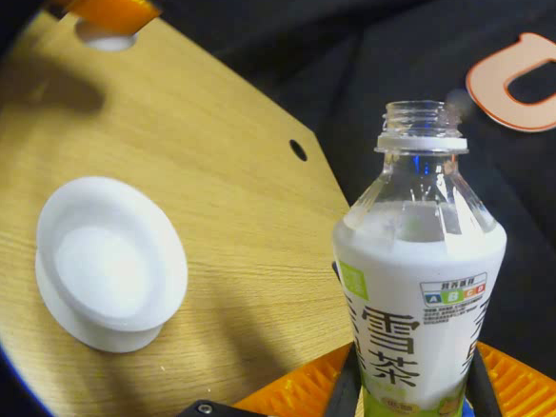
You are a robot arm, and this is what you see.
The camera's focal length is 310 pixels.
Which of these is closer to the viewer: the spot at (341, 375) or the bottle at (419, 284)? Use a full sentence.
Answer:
The nearer to the camera, of the spot at (341, 375) and the bottle at (419, 284), is the bottle at (419, 284).
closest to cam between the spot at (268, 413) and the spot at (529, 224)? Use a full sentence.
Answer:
Between the spot at (268, 413) and the spot at (529, 224), the one more in the foreground is the spot at (268, 413).
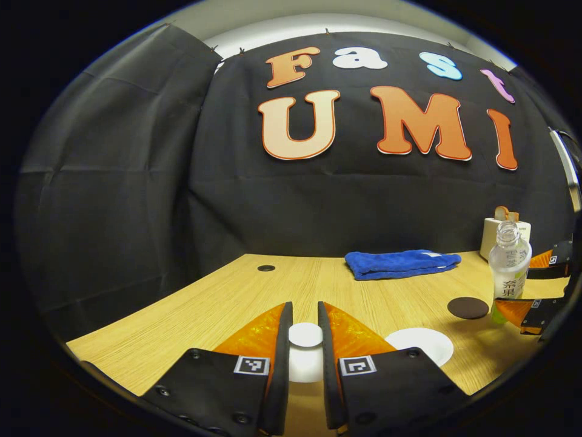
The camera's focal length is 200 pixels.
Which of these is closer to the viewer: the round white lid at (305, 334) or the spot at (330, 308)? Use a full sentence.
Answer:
The nearer to the camera, of the round white lid at (305, 334) and the spot at (330, 308), is the round white lid at (305, 334).
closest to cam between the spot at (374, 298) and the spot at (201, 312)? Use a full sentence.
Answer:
Between the spot at (374, 298) and the spot at (201, 312), the one more in the foreground is the spot at (201, 312).
